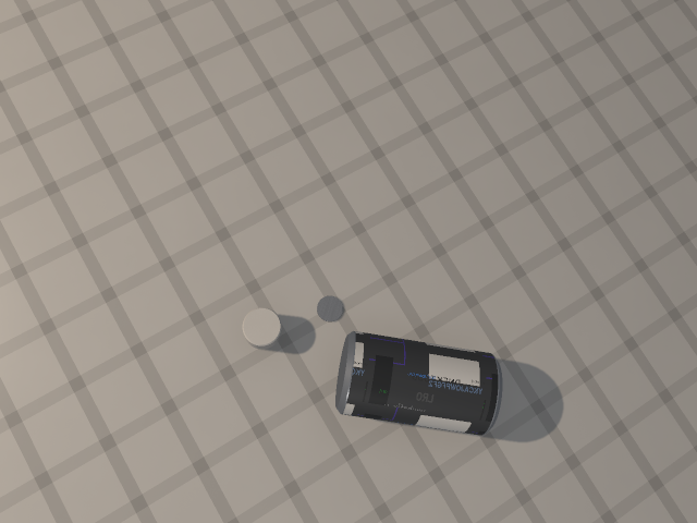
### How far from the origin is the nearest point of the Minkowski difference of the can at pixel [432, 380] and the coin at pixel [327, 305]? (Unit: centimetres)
2.5

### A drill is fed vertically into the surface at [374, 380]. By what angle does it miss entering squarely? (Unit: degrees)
11

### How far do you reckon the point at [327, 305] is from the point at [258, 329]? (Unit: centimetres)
6.8

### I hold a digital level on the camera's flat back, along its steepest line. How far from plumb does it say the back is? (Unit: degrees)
75

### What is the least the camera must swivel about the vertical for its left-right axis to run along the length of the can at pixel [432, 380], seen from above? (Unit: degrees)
8

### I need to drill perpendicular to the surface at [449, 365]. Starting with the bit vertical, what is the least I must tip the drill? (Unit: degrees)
27

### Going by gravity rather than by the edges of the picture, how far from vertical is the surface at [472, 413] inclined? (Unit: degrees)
56

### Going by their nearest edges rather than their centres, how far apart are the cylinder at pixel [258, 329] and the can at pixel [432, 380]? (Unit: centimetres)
5.3

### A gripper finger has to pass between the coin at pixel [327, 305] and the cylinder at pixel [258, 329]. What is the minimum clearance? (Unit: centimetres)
3.4

